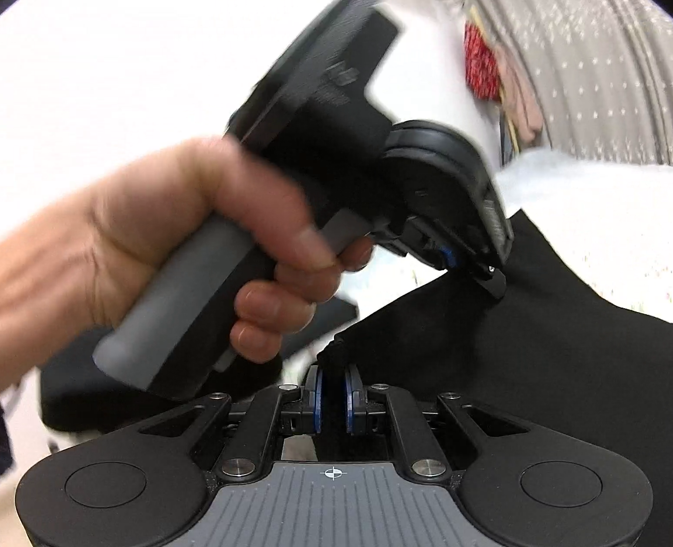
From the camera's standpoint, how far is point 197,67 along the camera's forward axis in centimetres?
86.6

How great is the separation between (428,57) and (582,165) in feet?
4.03

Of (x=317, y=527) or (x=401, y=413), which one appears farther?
(x=401, y=413)

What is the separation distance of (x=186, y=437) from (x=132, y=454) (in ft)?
0.04

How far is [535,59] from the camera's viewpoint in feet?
4.75

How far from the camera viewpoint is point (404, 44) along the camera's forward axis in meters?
1.43

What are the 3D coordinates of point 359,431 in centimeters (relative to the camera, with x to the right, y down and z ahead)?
(0.7, 4.7, 8.8)

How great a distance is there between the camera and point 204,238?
0.11m

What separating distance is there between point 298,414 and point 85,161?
1.06 m

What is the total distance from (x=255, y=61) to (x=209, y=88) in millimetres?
215

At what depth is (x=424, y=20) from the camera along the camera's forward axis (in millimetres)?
1494

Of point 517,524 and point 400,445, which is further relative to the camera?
point 400,445

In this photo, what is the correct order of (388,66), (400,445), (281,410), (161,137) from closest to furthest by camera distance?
1. (400,445)
2. (281,410)
3. (161,137)
4. (388,66)

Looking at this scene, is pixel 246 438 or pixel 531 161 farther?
pixel 531 161

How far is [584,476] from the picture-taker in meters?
0.04

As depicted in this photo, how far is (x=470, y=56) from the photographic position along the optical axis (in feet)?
5.44

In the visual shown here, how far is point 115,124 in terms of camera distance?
2.467ft

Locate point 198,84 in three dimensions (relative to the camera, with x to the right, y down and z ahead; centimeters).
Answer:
(-46.5, -64.6, 88.4)

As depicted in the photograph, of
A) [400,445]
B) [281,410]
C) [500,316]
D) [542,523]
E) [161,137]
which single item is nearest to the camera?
[542,523]

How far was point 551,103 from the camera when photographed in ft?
4.99

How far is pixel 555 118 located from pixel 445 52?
818 mm

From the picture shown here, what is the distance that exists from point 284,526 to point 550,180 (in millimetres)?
878

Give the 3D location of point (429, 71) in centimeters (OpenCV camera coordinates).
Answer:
(53.4, -117.8, 155.3)
